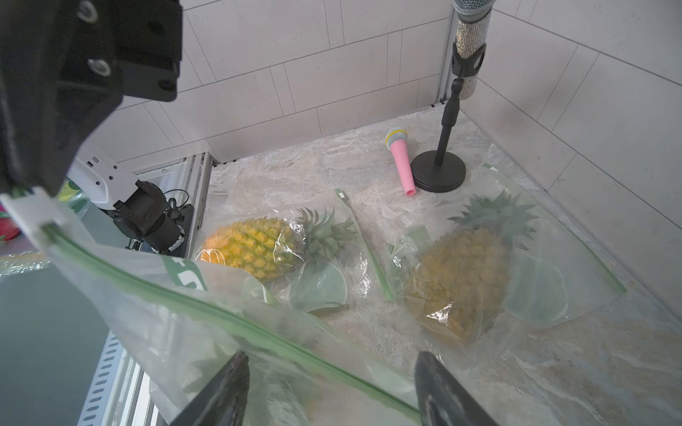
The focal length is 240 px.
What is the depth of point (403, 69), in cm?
68.2
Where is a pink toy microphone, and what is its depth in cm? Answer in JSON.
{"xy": [396, 136], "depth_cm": 55.7}
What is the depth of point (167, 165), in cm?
73.6
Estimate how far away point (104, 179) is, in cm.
39.6
